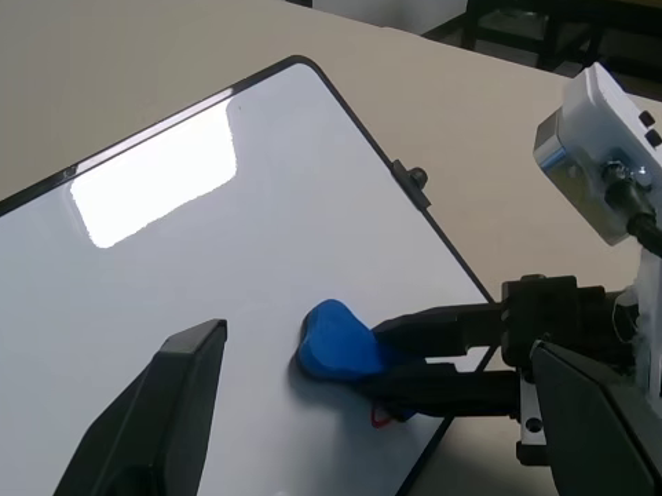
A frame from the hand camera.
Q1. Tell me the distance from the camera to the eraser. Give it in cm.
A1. 28.5 centimetres.

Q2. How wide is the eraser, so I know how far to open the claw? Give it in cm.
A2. 4.4 centimetres.

